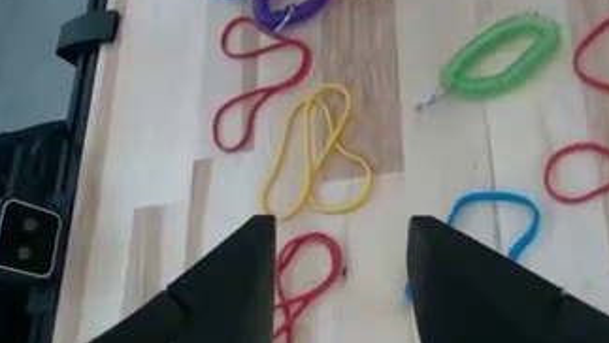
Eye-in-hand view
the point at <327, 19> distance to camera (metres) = 0.368
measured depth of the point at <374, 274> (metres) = 0.305
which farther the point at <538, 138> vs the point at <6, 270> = point at <6, 270>
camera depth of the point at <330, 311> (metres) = 0.310
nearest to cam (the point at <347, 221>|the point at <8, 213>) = point at <347, 221>
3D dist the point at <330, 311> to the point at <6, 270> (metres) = 0.198
